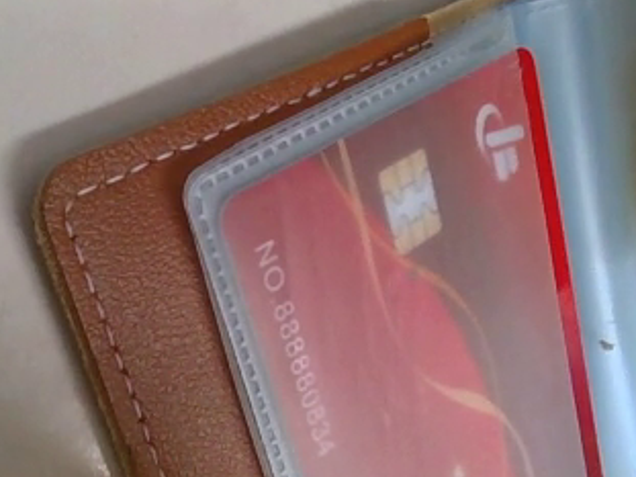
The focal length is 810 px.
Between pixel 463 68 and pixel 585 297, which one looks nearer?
pixel 463 68

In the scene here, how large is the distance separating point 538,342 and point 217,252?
65mm

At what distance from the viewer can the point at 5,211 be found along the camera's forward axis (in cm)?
7.4

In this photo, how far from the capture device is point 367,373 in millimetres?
104

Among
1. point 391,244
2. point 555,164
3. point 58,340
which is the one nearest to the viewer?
point 58,340

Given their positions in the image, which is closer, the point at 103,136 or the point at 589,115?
the point at 103,136

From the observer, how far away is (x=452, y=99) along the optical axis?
113mm

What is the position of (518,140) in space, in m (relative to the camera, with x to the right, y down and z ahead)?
(0.028, -0.014, 0.124)

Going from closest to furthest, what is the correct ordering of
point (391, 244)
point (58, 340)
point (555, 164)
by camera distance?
point (58, 340), point (391, 244), point (555, 164)

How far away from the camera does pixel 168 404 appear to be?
0.277 ft

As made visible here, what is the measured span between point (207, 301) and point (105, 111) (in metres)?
0.023

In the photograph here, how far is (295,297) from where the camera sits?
0.095 meters

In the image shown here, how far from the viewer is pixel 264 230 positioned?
9.1 cm

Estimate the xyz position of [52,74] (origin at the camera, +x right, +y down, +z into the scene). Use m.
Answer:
(-0.026, -0.016, 0.076)

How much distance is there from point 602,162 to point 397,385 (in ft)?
0.177

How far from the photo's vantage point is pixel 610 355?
0.143m

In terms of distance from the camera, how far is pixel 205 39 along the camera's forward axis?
9.0 cm

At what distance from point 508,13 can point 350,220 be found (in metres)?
0.043

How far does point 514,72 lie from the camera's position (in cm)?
12.2

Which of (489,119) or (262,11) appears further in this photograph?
(489,119)

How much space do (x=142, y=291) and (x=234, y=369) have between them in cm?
1.5

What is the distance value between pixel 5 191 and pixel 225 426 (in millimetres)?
36

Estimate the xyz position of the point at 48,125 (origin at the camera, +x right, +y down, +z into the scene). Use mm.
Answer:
(-26, -11, 76)
